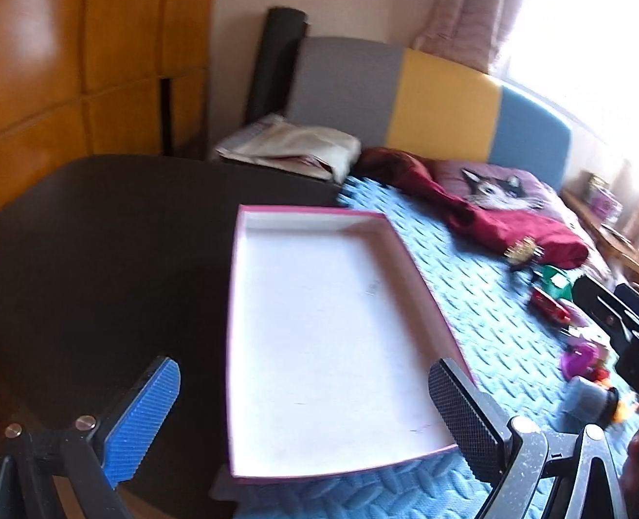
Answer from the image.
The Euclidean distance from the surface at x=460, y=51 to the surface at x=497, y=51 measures 15.3 centimeters.
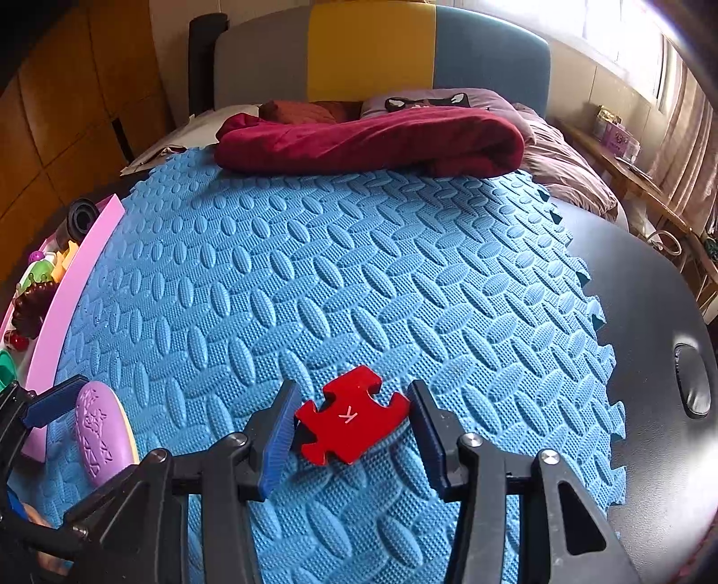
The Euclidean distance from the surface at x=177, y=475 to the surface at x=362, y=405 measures 7.6 centimeters.
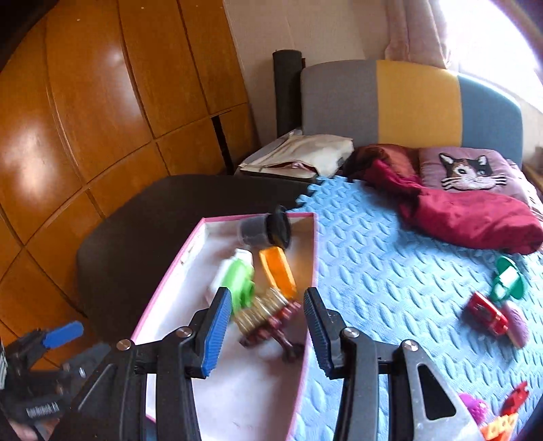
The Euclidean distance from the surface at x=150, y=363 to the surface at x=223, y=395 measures 13.9 centimeters.
